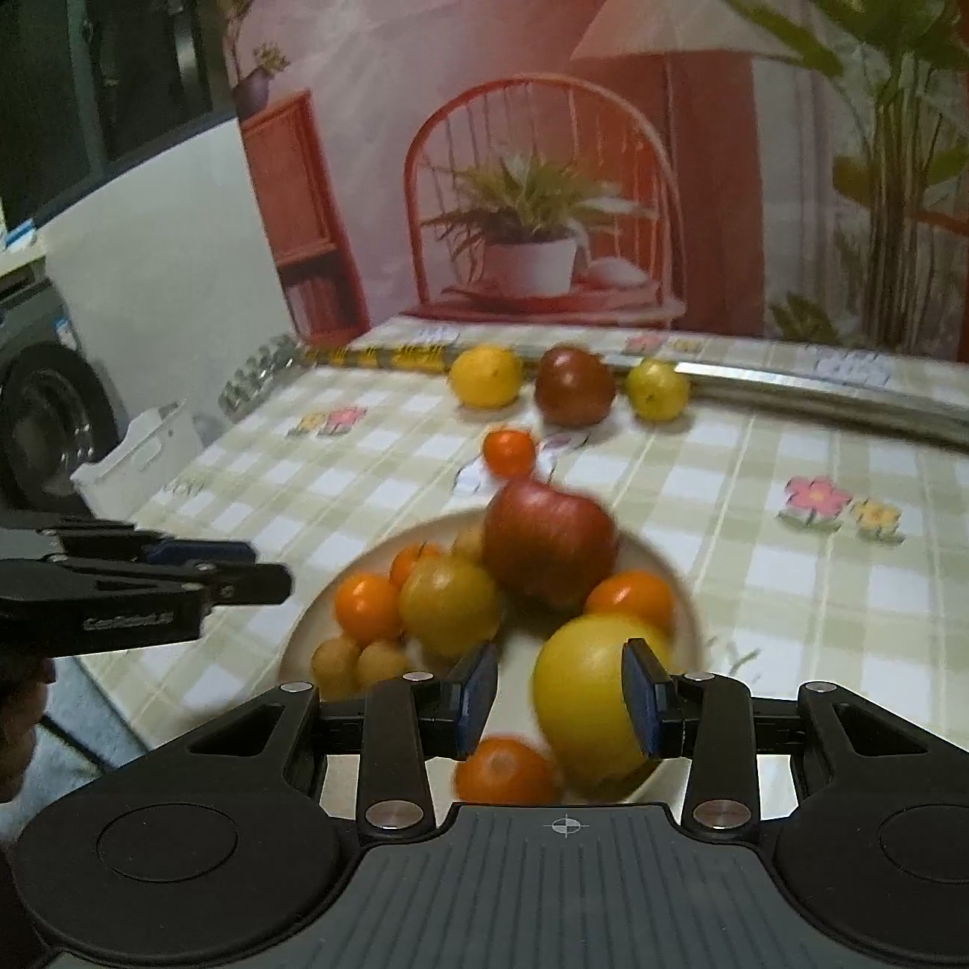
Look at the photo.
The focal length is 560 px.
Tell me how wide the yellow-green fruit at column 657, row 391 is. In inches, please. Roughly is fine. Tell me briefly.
The yellow-green fruit at column 657, row 391: about 2 inches.
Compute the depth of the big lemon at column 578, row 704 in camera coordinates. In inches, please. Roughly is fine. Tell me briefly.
Close to 7 inches.
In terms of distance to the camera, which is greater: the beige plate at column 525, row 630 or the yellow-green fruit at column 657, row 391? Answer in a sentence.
The yellow-green fruit is further away.
